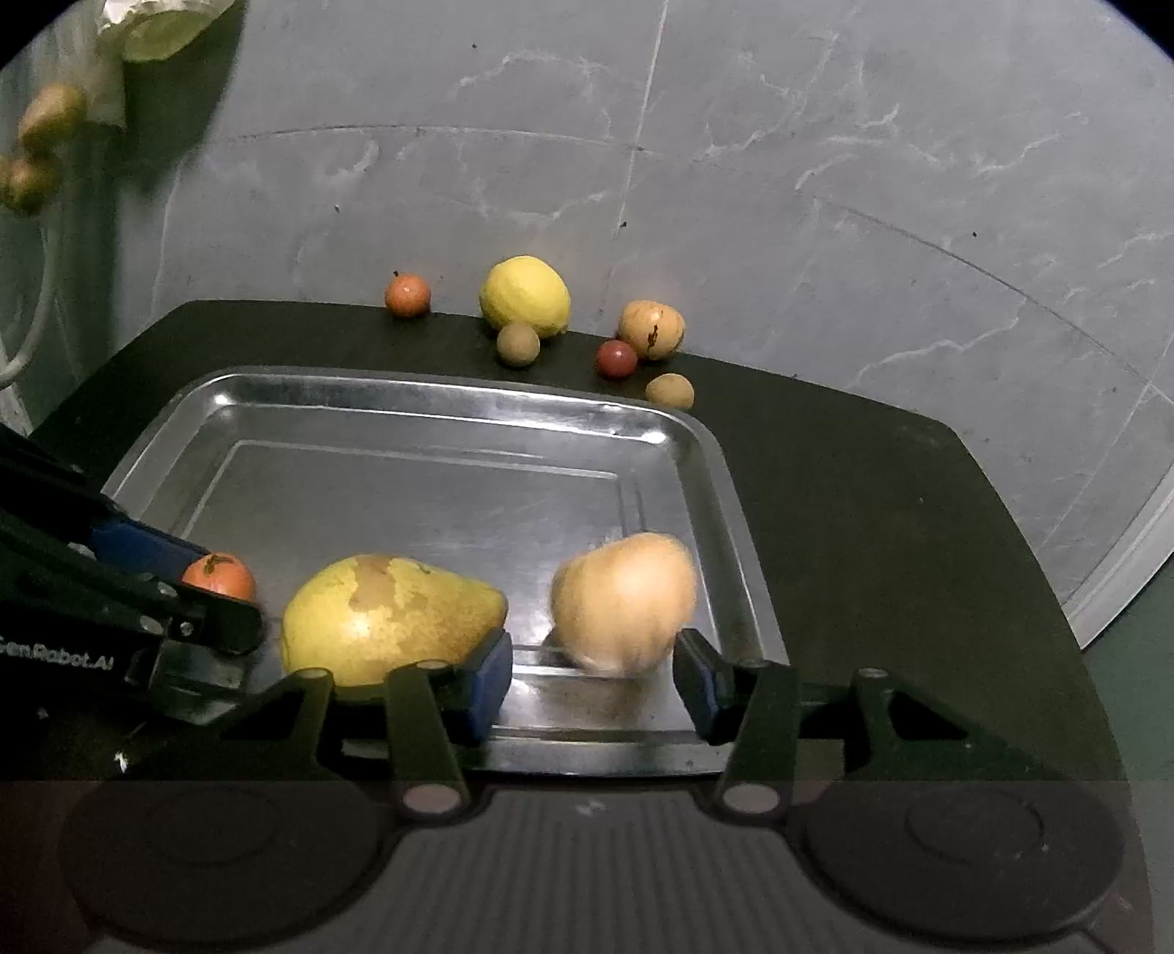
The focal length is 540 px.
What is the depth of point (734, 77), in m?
0.263
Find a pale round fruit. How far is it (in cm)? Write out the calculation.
Location: (670, 389)
Endpoints: (648, 383), (694, 395)
Span in the image = √((694 - 648)² + (395 - 383)²) = 48 px
Real span ≈ 2.9 cm
Distance from the camera = focal length × real span / span in the image = 540 × 2.9 / 48 = 32.6 cm
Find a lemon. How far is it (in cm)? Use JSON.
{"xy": [523, 289], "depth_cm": 32.9}
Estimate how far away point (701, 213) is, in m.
0.331
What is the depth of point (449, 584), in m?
0.155
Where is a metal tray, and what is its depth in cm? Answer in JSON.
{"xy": [295, 472], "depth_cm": 23.6}
